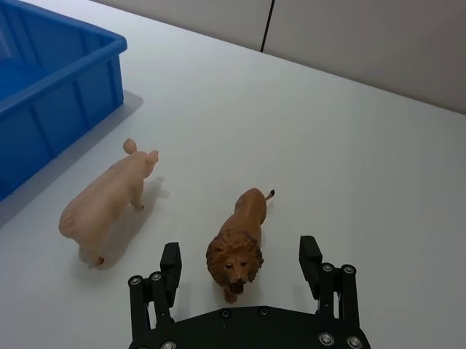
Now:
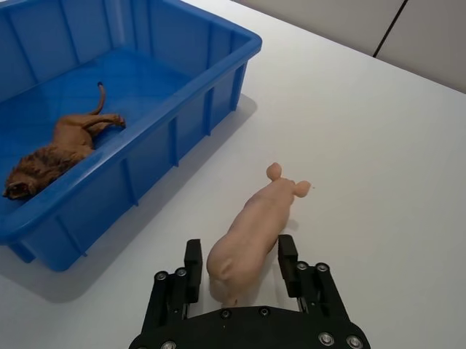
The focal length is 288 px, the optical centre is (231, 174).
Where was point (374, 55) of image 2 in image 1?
[261, 50]
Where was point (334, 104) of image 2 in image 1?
[218, 93]
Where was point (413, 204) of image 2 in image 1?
[278, 166]
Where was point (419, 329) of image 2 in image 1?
[268, 260]
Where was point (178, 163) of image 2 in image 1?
[57, 154]
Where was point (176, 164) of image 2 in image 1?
[55, 156]
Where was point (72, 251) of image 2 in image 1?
out of view
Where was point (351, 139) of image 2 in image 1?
[229, 120]
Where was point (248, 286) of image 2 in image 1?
[95, 237]
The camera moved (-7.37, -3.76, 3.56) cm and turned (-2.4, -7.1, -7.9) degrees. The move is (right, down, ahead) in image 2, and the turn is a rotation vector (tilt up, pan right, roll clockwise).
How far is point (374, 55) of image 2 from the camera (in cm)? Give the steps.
Same point in image 1: (261, 50)
Lens distortion: small
Without the rotation = (261, 50) rotated by (2.4, 7.1, 7.9) degrees = (317, 40)
Shift in x = 317 − 374 = -57 px
Pixels from centre = 317 − 231 = 86 px
Depth = (focal length × move right − pixels from centre × move ahead) ÷ shift = (288 × (-7.37) − 86 × 3.56) ÷ (-57) = (-2122.56 − 306.16) ÷ (-57) = -2428.72 ÷ (-57) = 42.6 cm
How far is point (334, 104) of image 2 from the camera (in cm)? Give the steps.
Same point in image 1: (218, 93)
Lens distortion: small
Without the rotation = (218, 93) rotated by (2.4, 7.1, 7.9) degrees = (266, 81)
Shift in x = 266 − 334 = -68 px
Pixels from centre = 266 − 231 = 35 px
Depth = (focal length × move right − pixels from centre × move ahead) ÷ shift = (288 × (-7.37) − 35 × 3.56) ÷ (-68) = (-2122.56 − 124.6) ÷ (-68) = -2247.16 ÷ (-68) = 33.0 cm
